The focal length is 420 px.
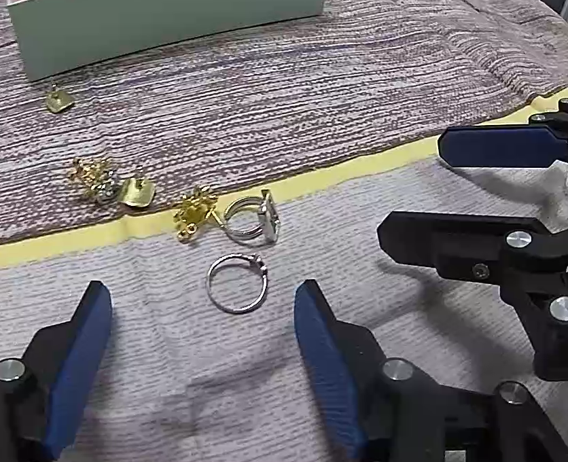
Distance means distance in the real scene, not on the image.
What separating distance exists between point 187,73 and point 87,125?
60 mm

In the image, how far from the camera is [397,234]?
5.07 inches

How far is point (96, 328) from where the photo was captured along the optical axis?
9.9 cm

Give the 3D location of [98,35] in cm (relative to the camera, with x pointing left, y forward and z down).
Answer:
(9.4, 18.4, -10.1)

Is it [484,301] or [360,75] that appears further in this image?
[360,75]

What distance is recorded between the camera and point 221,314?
12.6 centimetres

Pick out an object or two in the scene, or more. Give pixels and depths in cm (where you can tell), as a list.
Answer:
- square silver ring (260, 214)
- pale green box (175, 4): 19.5 cm

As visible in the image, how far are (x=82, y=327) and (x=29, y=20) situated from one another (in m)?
0.158

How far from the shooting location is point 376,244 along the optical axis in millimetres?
149

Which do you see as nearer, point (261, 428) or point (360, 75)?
point (261, 428)

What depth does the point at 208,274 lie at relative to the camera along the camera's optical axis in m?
0.133

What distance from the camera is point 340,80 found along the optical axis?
211mm

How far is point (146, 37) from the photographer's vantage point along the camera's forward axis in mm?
201

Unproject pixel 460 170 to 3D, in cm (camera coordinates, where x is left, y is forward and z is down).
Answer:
(-8.3, 18.2, -2.6)

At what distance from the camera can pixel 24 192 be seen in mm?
140

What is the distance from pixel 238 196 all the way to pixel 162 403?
8.2 centimetres

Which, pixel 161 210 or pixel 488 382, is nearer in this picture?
pixel 488 382

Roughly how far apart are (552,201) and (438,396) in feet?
0.487
